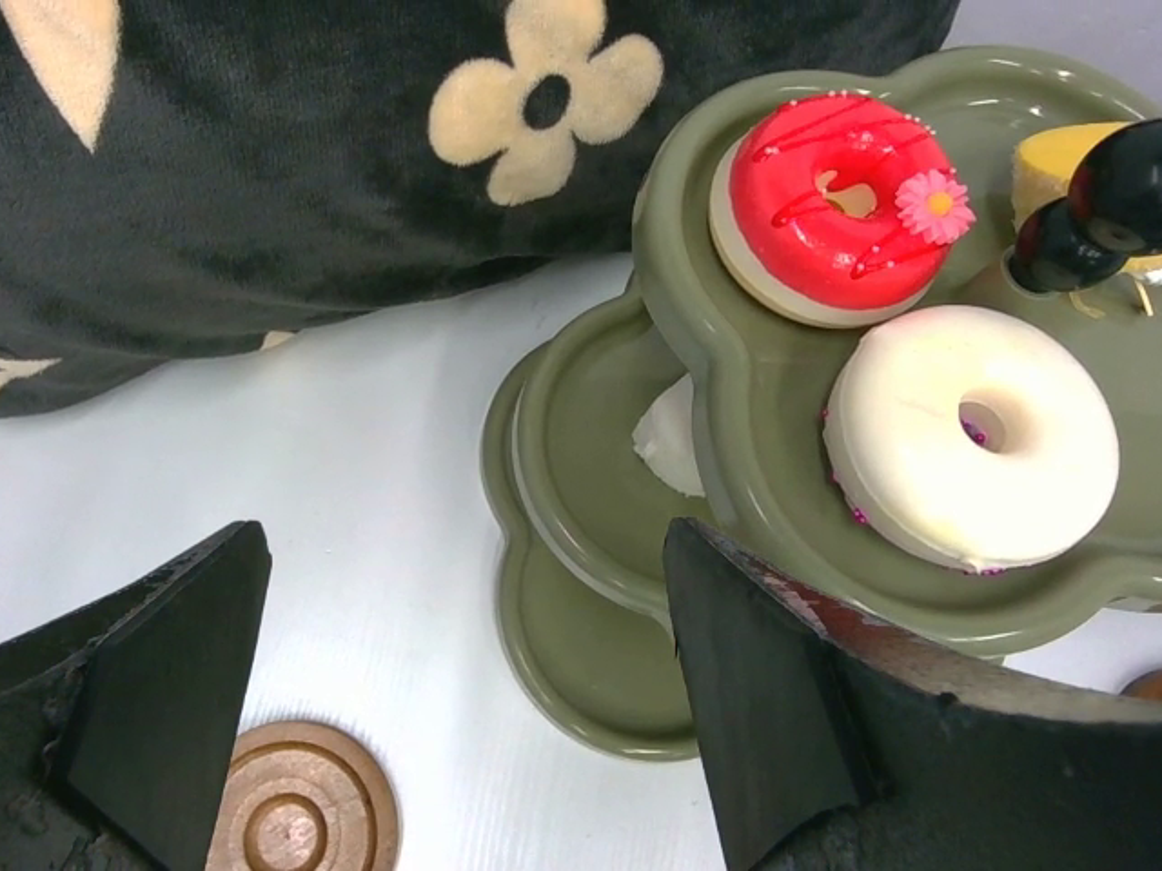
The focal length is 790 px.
**A horizontal scan of the image sees the yellow cake before the red donut located at column 839, row 213. At which edge, left or right, does the scan finish?**
left

**On a centred gripper, which side is a bumper pad against the yellow cake least needed, right or left?**
left

**If the camera had to face away from the red donut located at column 839, row 213, which way would it rotate, left or right?**
left

**Going by the picture, should the white donut located at column 990, row 507 be shifted right or left to make it less off-centre?**
left

**In a Cartesian frame with y pointing up over the image, would subtracting the y of the white donut located at column 990, row 507 from the y of the yellow cake give a negative or positive number?**
positive

